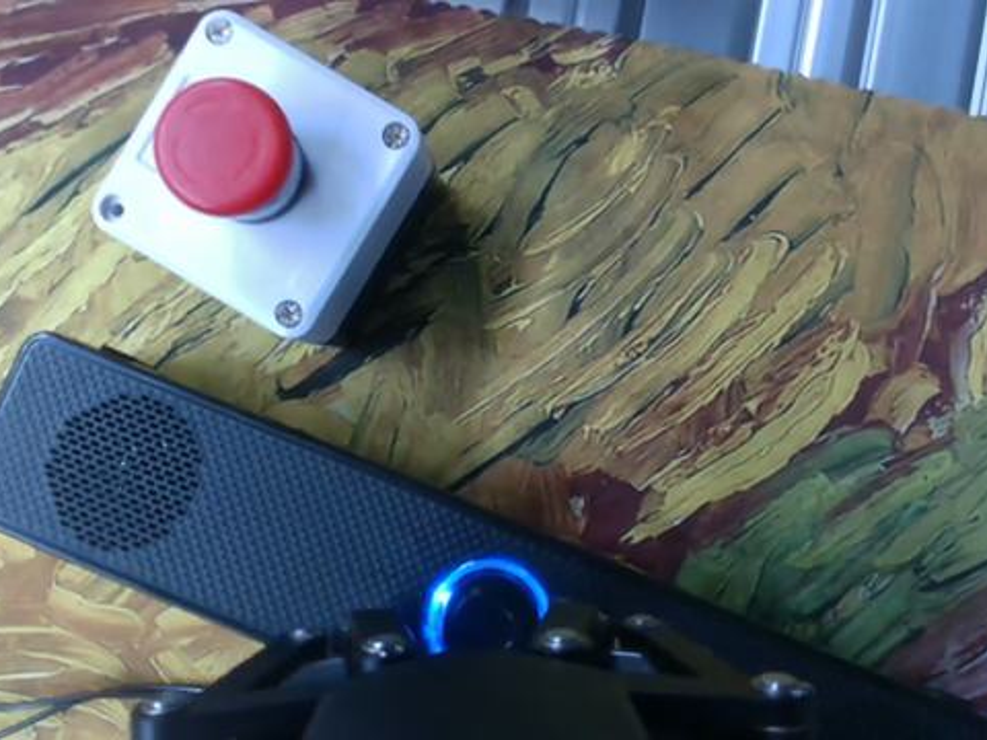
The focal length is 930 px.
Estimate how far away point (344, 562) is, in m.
0.268
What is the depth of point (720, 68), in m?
0.319
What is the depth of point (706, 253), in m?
0.317
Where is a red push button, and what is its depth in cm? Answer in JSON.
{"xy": [225, 146], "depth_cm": 22.8}
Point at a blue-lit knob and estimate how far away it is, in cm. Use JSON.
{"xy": [486, 609], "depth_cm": 25.7}
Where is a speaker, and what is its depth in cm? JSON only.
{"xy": [147, 482], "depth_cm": 27.1}
